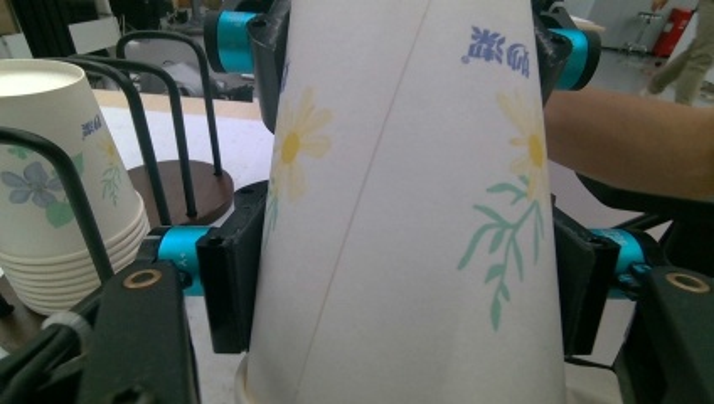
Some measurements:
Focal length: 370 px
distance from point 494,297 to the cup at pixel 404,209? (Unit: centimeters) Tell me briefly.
Straight line: 2.2cm.
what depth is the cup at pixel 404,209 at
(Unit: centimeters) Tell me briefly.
About 6.6cm from the camera.
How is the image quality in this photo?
The photo is somewhat soft and grainy, with fairly even indoor lighting.
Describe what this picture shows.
A black gripper with teal parts holds white paper cups decorated with yellow flowers and green leaves, while more paper cups sit stacked in a rack to the left and a person's arm is visible on the right.
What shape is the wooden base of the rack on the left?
Round and flat
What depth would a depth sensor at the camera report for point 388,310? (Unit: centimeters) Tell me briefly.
6.5cm, roughly.
